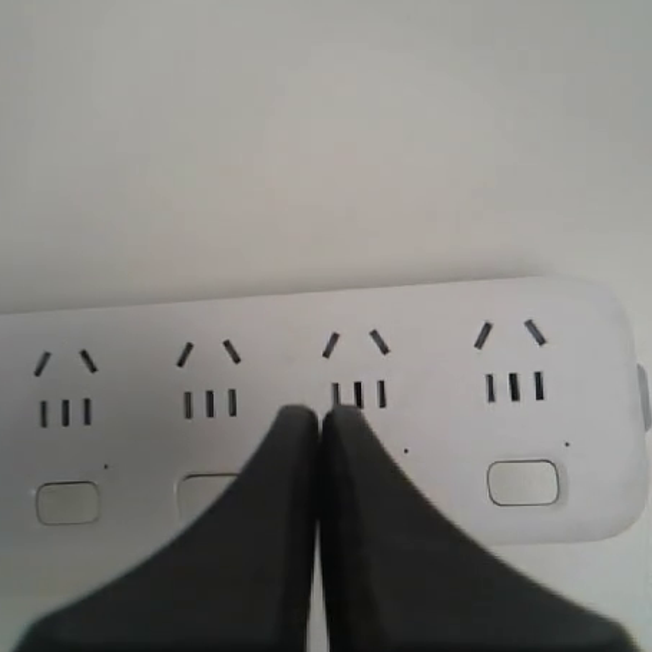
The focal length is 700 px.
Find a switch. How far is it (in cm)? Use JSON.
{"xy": [519, 483], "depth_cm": 18.8}
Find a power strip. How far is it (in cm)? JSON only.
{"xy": [60, 433], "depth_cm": 20.5}
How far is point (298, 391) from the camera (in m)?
0.199
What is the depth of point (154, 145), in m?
0.237
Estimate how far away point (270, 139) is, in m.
0.233
